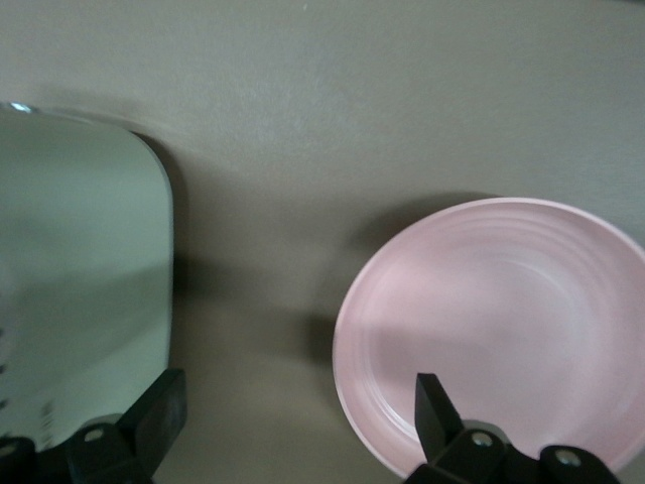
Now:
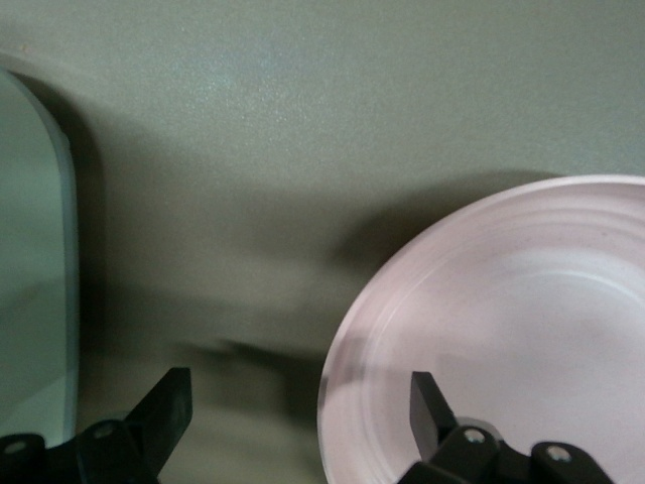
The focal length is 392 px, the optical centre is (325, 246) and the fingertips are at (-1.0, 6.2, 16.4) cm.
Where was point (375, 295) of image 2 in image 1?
[369, 277]
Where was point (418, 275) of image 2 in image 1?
[402, 264]
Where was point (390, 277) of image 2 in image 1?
[380, 265]
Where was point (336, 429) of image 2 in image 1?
[345, 367]
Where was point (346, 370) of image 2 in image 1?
[351, 328]
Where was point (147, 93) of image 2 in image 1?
[218, 143]
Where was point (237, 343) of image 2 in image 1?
[278, 305]
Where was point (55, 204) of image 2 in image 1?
[160, 217]
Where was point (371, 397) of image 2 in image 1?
[369, 343]
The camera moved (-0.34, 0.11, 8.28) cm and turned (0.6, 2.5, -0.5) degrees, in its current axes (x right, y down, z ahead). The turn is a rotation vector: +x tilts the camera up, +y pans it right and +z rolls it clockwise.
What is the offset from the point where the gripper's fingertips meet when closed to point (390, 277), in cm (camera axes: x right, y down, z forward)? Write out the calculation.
Same point in image 1: (380, 265)
Lens distortion: small
With the camera's turn undone = (380, 265) rotated by (-0.6, -2.5, 0.5) degrees = (362, 269)
Shift in x = 362 − 390 = -28 px
Pixels from centre = 362 − 325 = 37 px
Depth = (focal length × move right − pixels from centre × move ahead) / shift = (392 × (-0.34) − 37 × 8.28) / (-28) = (-133.28 − 306.36) / (-28) = -439.64 / (-28) = 15.7 cm
Right of the camera = (x − centre x) × depth / focal length = (390 − 325) × 15.7 / 392 = 2.6 cm
Down from the camera = (y − centre y) × depth / focal length = (277 − 246) × 15.7 / 392 = 1.2 cm
From the fingertips = (right, down, depth) − fingertips = (2.6, 1.2, 15.7) − (-1.0, 6.2, 16.4) = (3.6, -5.0, -0.7) cm
Would closing now pinch that exact spot? no
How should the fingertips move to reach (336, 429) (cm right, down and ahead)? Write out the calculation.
Same point in image 1: (345, 367)
Lens distortion: small
With the camera's turn undone = (345, 367) rotated by (-0.6, -2.5, 0.5) degrees = (327, 371)
Shift in y = 371 − 429 = -58 px
Pixels from centre = 371 − 246 = 125 px
Depth = (focal length × move down − pixels from centre × move ahead) / shift = (392 × 0.11 − 125 × 8.28) / (-58) = (43.12 − 1035) / (-58) = -991.88 / (-58) = 17.1 cm
Right of the camera = (x − centre x) × depth / focal length = (336 − 325) × 17.1 / 392 = 0.5 cm
Down from the camera = (y − centre y) × depth / focal length = (429 − 246) × 17.1 / 392 = 8.0 cm
From the fingertips = (right, down, depth) − fingertips = (0.5, 8.0, 17.1) − (-1.0, 6.2, 16.4) = (1.5, 1.8, 0.7) cm
Would closing now pinch that exact spot? no
